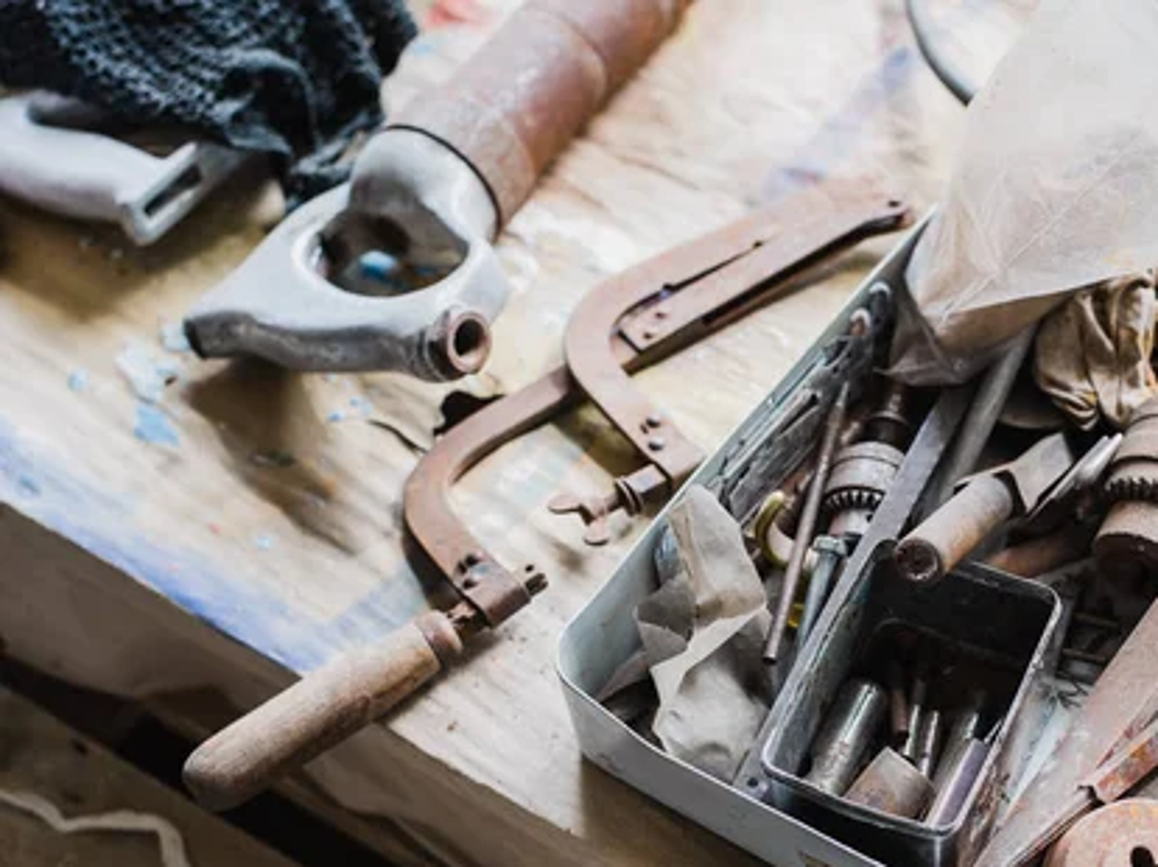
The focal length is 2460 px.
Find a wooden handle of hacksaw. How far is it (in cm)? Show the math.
Location: (320, 711)
Edge pixels: (191, 790), (454, 630)
Span in the image = √((454 − 191)² + (790 − 630)²) = 308 px
Physical span ≈ 11.0 cm
Depth = focal length × physical span / span in the image = 2460 × 11.0 / 308 = 87.9 cm
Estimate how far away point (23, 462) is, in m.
0.994
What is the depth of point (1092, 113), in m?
0.910
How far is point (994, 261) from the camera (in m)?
0.936
